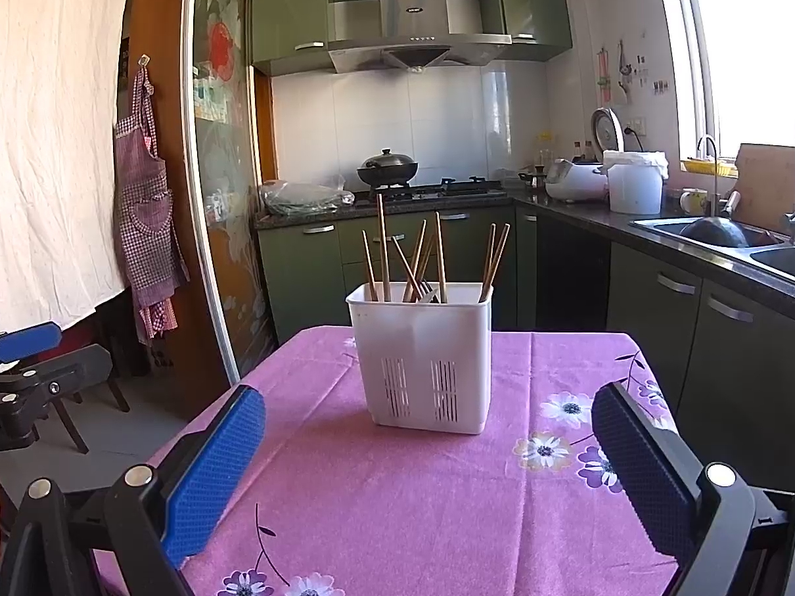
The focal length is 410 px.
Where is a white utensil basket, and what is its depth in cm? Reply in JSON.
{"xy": [425, 357], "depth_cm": 39.6}
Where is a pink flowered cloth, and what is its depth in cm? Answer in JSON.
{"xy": [366, 562], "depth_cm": 26.4}
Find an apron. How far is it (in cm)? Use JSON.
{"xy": [155, 268], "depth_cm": 121.9}
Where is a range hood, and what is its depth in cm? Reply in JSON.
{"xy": [414, 16], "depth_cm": 183.0}
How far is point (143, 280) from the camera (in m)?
1.19
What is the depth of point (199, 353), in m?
1.40
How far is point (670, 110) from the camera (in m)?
1.35
